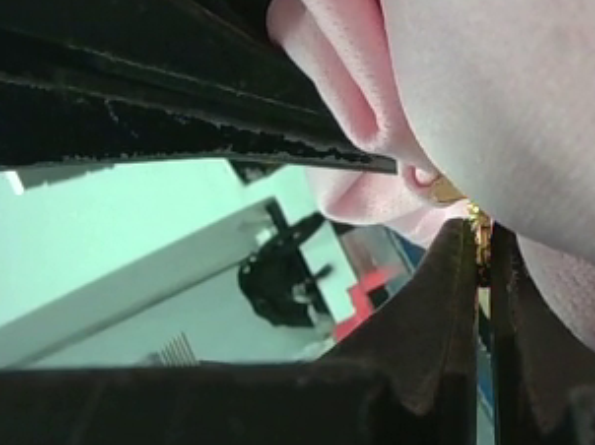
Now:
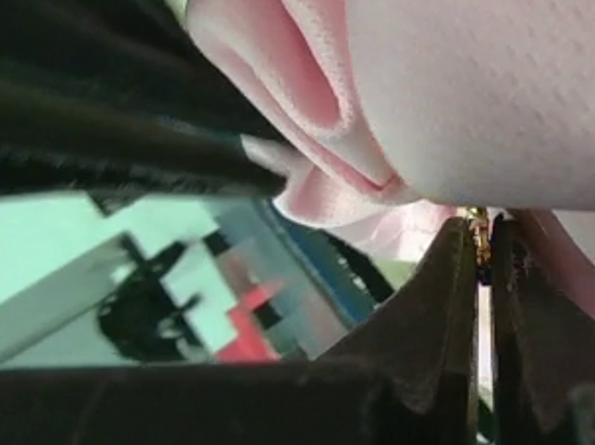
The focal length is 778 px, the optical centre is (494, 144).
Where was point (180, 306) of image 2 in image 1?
[313, 274]
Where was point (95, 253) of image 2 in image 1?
[244, 213]
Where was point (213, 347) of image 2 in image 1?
[337, 318]
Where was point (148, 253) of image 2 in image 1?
[290, 220]
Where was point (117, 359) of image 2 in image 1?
[252, 315]
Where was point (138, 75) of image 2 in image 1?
moved
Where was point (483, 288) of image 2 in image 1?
moved
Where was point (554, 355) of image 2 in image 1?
on the gripper
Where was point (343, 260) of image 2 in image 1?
hidden
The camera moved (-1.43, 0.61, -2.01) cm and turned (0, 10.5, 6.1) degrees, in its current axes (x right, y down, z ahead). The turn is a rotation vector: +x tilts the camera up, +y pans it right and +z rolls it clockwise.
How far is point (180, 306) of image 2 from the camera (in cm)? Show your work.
In image 1: (313, 274)
Lens distortion: small
With the camera's turn undone = (313, 274) rotated by (0, -10.5, -6.1) degrees = (171, 309)
Shift in x = 171 - 180 = -9 px, too small to triangulate
Estimated depth ≈ 241.1 cm
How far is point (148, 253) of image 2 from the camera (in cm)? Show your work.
In image 1: (290, 220)
Lens distortion: small
With the camera's turn undone = (290, 220) rotated by (0, -10.5, -6.1) degrees = (139, 256)
Shift in x = 139 - 148 = -9 px, too small to triangulate
Estimated depth ≈ 248.1 cm
